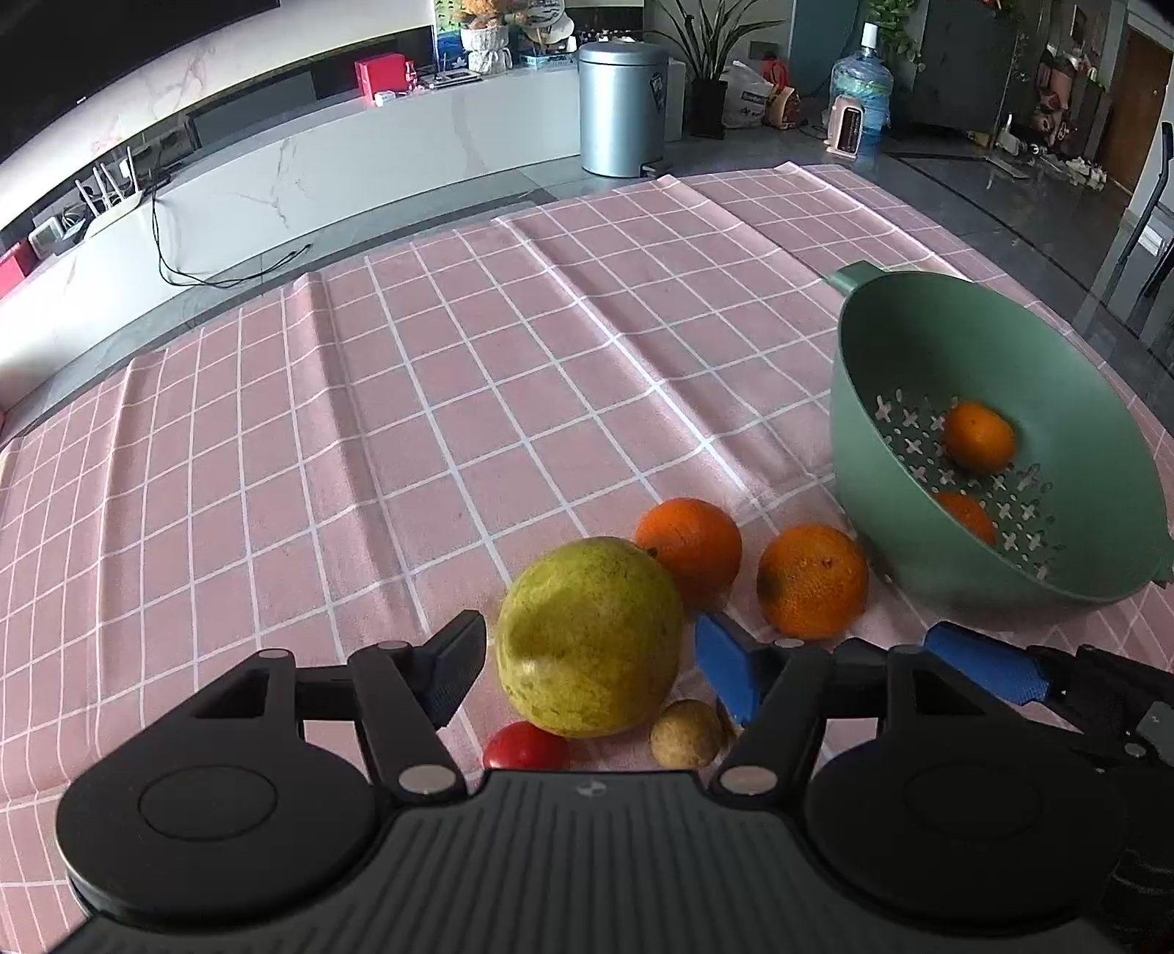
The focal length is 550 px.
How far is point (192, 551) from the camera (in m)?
0.230
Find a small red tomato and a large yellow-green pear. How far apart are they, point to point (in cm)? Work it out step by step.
Small red tomato: at (523, 746), depth ≈ 16.5 cm
Large yellow-green pear: at (593, 621), depth ≈ 15.4 cm
Offset across the image ≈ 5.2 cm
Depth offset = 16.5 - 15.4 = 1.1 cm
Total distance = √(offset across the image² + depth offset²) = √(5.2² + 1.1²) = 5.3 cm
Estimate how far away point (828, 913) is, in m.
0.037
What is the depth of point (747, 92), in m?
1.572
